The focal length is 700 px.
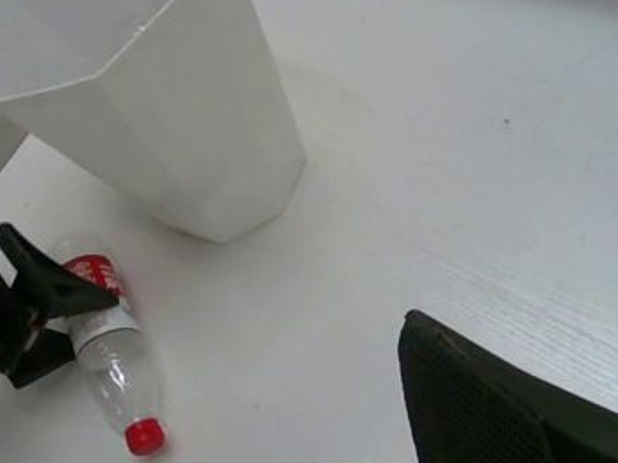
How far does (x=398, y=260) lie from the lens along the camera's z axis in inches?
24.05

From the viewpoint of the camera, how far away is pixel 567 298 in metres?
0.56

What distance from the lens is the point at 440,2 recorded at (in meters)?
0.72

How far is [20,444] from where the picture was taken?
64.3cm

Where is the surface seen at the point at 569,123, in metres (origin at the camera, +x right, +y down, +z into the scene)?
(0.218, -0.091, 0.622)

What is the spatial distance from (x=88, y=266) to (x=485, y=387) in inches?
22.93

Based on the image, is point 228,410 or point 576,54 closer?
point 228,410

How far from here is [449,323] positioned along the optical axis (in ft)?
1.89

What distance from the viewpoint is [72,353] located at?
2.056 ft

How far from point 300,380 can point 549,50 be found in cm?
37.0

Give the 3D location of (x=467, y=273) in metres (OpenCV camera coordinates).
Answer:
(0.127, 0.034, 0.589)

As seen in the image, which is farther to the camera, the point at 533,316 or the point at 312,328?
the point at 312,328

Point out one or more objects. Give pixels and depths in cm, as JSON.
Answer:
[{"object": "bin", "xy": [182, 146], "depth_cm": 50.8}, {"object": "bottle", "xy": [105, 342], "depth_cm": 59.7}]

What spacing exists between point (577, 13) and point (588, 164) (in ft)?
0.53

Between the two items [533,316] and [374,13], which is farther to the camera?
[374,13]

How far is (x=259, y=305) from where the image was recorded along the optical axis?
631mm

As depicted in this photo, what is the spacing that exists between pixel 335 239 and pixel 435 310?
4.39 inches

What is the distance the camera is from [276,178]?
0.63 meters
